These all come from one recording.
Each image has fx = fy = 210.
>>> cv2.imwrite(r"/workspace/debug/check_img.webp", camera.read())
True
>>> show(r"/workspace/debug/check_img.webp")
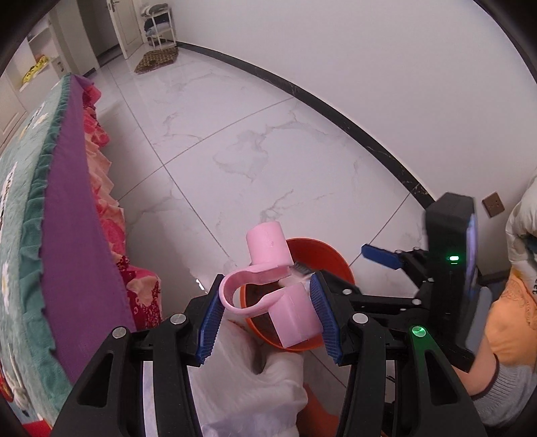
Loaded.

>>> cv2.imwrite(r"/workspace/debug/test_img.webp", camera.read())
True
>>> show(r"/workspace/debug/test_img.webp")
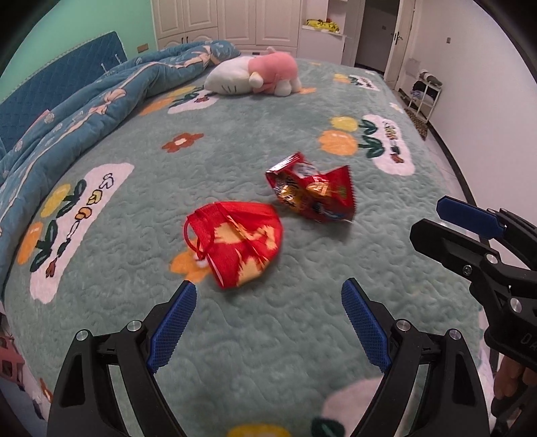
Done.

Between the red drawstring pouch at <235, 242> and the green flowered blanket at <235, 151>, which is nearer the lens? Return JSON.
{"answer": "red drawstring pouch"}
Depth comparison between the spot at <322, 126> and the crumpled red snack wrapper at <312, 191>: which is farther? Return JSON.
{"answer": "spot at <322, 126>"}
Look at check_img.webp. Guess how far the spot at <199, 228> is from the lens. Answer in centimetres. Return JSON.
{"answer_cm": 68.4}
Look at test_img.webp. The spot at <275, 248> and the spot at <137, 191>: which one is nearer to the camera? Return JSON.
{"answer": "spot at <275, 248>"}
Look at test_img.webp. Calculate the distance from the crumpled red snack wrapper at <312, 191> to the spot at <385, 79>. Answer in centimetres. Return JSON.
{"answer_cm": 315.7}
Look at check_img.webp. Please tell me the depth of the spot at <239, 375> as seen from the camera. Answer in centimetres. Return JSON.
{"answer_cm": 18.5}
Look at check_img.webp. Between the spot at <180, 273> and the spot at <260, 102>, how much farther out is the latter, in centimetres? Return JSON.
{"answer_cm": 31.7}
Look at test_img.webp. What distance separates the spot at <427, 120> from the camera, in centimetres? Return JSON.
{"answer_cm": 163.9}
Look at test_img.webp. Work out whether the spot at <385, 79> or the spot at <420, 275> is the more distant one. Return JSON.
{"answer": "spot at <385, 79>"}
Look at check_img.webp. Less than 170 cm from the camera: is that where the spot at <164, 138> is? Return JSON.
{"answer": true}
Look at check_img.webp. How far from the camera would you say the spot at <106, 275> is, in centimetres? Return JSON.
{"answer_cm": 26.0}
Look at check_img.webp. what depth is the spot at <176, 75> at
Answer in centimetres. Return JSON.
{"answer_cm": 110.0}
